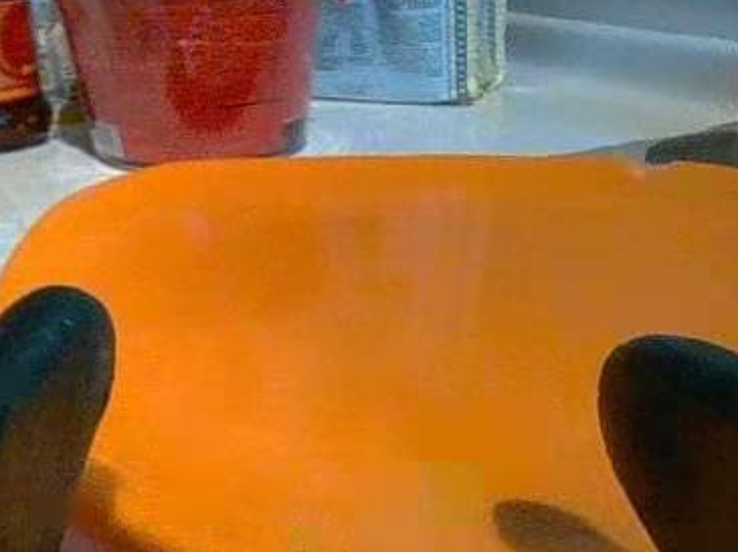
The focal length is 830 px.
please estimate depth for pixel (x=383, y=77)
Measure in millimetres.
474 mm

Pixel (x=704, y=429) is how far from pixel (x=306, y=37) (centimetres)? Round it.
31 cm

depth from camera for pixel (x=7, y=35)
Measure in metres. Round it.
0.38 m

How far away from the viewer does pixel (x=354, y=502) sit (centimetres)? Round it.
14 cm

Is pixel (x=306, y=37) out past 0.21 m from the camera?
yep

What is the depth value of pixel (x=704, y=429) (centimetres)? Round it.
8 cm

